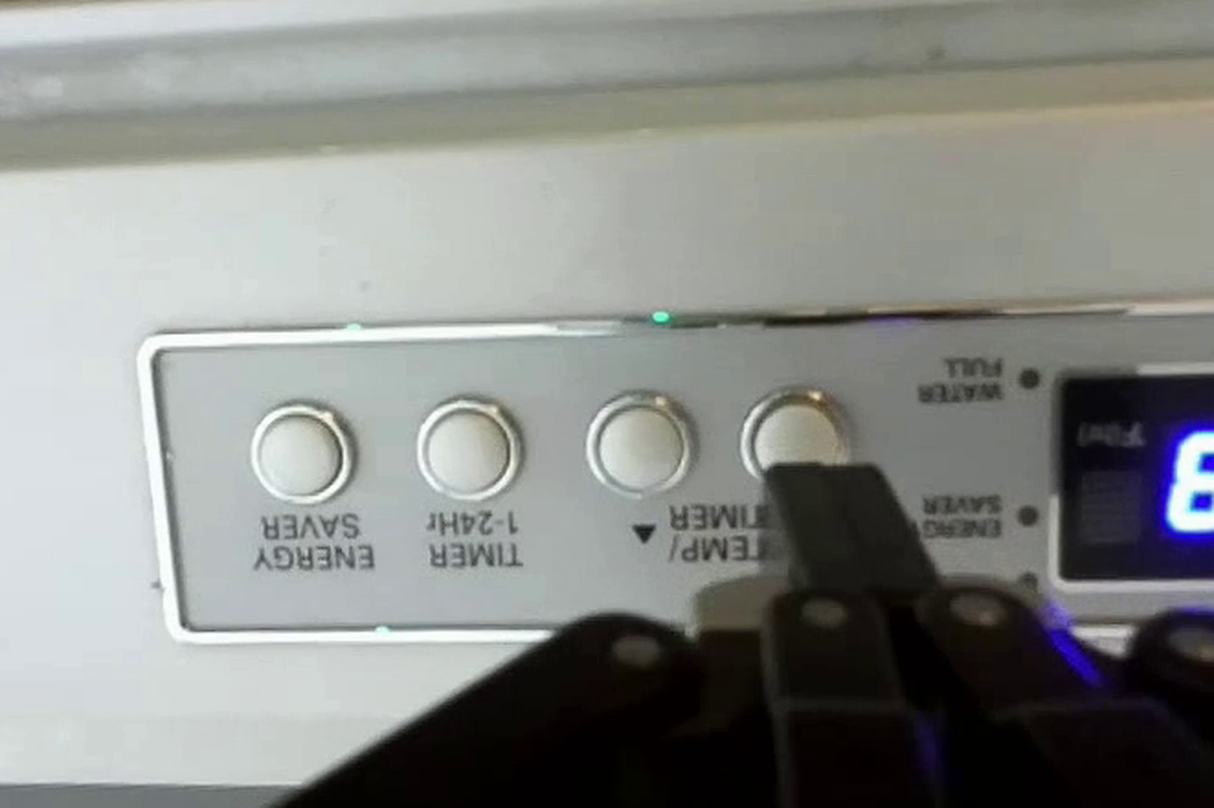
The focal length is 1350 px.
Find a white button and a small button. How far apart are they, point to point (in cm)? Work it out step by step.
White button: at (300, 452), depth ≈ 20.4 cm
Small button: at (643, 448), depth ≈ 19.8 cm
Offset in the image plane ≈ 5.2 cm
Depth offset = 20.4 - 19.8 = 0.6 cm
Straight-line distance = √(offset in the image plane² + depth offset²) = √(5.2² + 0.6²) = 5.2 cm
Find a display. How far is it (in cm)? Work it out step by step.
Location: (1207, 458)
Edges: (1208, 371), (1212, 579)
Apparent span = √((1212 - 1208)² + (579 - 371)²) = 208 px
Physical span ≈ 3.0 cm
Depth = focal length × physical span / apparent span = 1350 × 3.0 / 208 = 19.5 cm
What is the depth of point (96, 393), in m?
0.207
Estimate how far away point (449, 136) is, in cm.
19.6
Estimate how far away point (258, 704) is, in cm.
21.4
